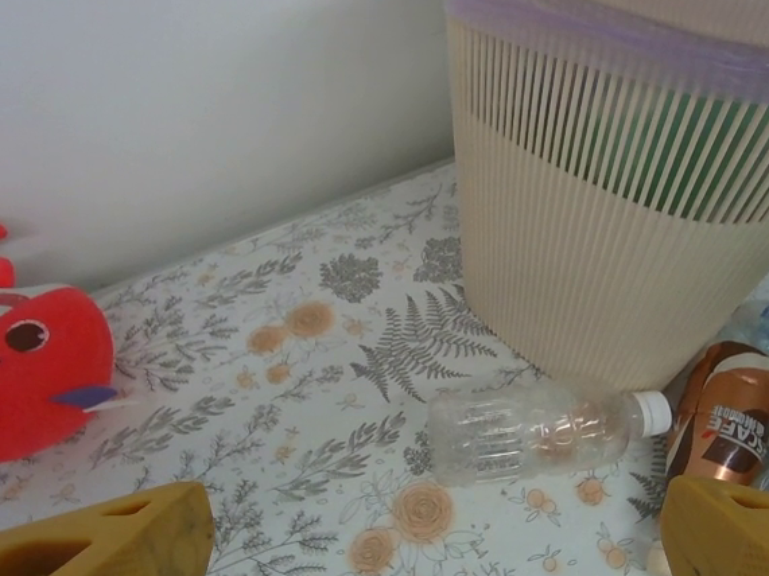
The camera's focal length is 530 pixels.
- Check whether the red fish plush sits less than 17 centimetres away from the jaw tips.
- no
